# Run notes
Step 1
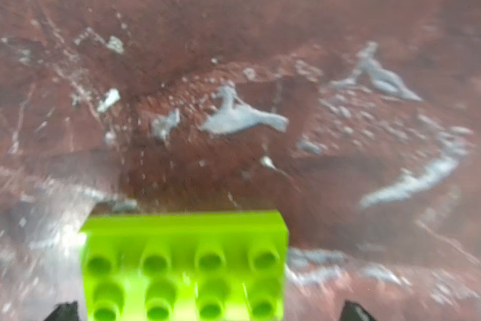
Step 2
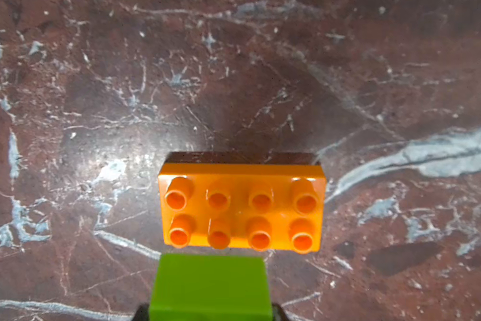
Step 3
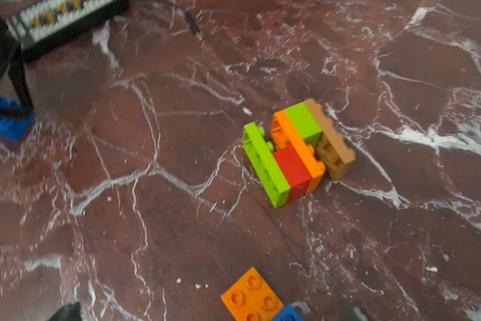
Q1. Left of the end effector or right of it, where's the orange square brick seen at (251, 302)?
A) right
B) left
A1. A

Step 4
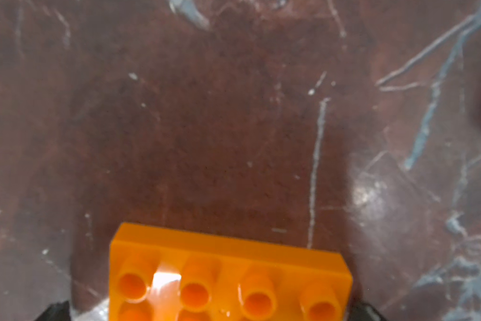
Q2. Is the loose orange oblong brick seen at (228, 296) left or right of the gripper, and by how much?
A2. right: 5 mm

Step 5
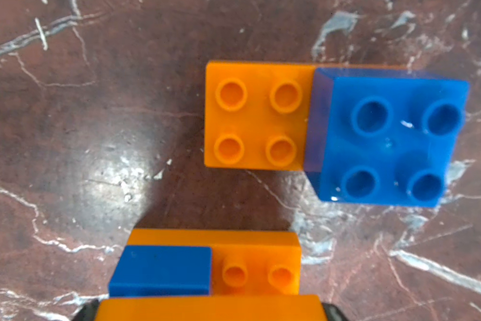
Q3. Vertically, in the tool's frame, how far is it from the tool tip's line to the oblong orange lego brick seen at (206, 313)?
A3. up: 10 mm

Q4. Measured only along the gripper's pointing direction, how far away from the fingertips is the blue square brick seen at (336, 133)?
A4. 10 mm

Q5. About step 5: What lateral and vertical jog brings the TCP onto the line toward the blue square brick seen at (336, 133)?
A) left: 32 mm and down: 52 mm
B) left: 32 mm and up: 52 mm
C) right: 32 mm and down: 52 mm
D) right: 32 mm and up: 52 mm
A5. D

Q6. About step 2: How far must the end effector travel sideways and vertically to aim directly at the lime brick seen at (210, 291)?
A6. right: 0 mm and up: 13 mm

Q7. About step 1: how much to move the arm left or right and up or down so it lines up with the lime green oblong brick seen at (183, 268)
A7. left: 8 mm and up: 12 mm

